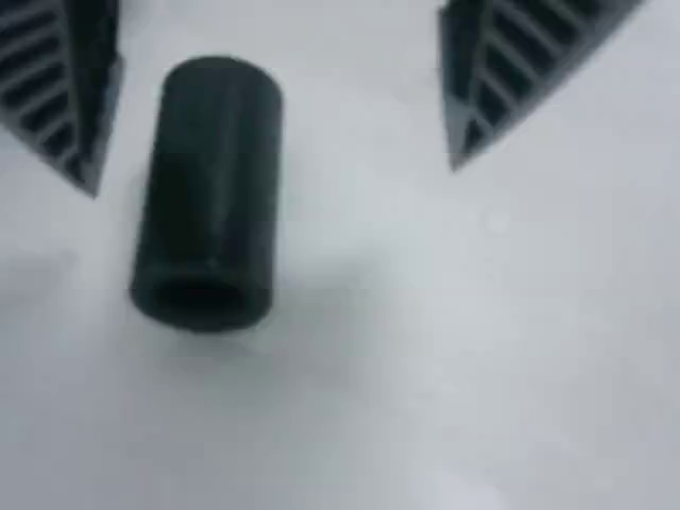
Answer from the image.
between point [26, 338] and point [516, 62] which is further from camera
Point [26, 338] is the more distant one.
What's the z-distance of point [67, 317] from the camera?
Looks like 17.0 cm.
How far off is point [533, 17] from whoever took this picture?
6.4 cm, roughly.
